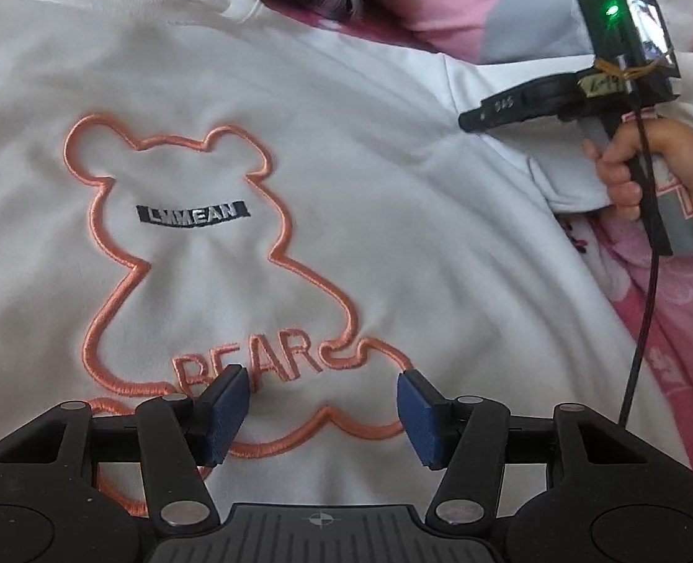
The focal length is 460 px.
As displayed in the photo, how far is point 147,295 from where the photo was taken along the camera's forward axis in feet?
0.512

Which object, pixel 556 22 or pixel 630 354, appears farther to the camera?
pixel 556 22

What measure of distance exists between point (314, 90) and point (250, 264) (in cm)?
16.3

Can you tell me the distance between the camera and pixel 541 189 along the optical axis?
345mm

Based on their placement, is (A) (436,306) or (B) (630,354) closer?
(A) (436,306)

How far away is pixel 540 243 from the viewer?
0.310 metres

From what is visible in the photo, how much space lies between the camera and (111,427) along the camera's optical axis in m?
0.086

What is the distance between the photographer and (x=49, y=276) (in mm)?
140

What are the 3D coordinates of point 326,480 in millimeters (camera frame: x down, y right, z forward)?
(68, -6, 147)

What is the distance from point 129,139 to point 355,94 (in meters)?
0.184

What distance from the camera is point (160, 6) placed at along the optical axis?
23.5cm

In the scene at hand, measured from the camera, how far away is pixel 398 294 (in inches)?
8.61

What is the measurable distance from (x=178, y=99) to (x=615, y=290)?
1.188 ft

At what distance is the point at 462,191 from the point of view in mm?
304

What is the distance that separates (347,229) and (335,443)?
0.109m

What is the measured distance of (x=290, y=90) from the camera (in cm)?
27.8

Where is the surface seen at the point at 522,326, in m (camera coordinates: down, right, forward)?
(0.026, 0.100, 0.248)

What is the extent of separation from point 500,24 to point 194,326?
1.271 feet

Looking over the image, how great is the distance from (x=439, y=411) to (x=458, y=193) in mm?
220

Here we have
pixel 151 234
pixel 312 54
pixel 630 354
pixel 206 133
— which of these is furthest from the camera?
pixel 312 54

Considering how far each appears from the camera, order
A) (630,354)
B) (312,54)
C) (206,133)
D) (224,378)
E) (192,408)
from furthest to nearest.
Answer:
1. (312,54)
2. (630,354)
3. (206,133)
4. (224,378)
5. (192,408)

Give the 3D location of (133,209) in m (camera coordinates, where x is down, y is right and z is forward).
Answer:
(-0.029, -0.086, 0.173)

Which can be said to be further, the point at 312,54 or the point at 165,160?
the point at 312,54
